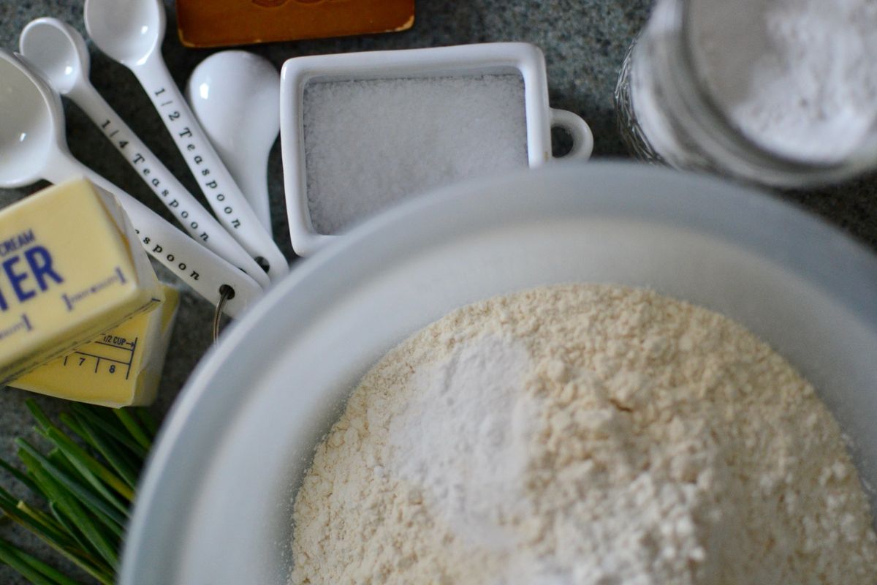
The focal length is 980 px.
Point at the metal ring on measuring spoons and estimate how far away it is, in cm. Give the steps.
Pixel: (221, 305)
Edge pixels: (213, 342), (227, 285)
Span in pixels = √((227 - 213)² + (342 - 285)²) = 59 px
Real span ≈ 2.2 cm
Depth = focal length × real span / span in pixels = 980 × 2.2 / 59 = 36.5 cm
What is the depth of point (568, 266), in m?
0.331
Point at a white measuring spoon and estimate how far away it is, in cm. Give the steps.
Pixel: (74, 83)
Edge pixels: (27, 25), (264, 286)
Span in pixels = √((264 - 27)² + (286 - 25)²) = 353 px
Real span ≈ 13.3 cm
Depth = focal length × real span / span in pixels = 980 × 13.3 / 353 = 36.9 cm
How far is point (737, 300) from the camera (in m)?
0.323
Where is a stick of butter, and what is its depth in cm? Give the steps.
Pixel: (111, 362)
Edge pixels: (14, 387), (172, 327)
Span in pixels = √((172 - 14)² + (387 - 327)²) = 169 px
Real span ≈ 6.0 cm
Depth = focal length × real span / span in pixels = 980 × 6.0 / 169 = 34.8 cm
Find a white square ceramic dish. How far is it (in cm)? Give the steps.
Pixel: (414, 69)
Edge pixels: (282, 135), (545, 80)
Span in pixels = √((545 - 282)² + (135 - 80)²) = 269 px
Real span ≈ 9.4 cm
Depth = focal length × real span / span in pixels = 980 × 9.4 / 269 = 34.2 cm
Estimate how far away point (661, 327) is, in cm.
31.5
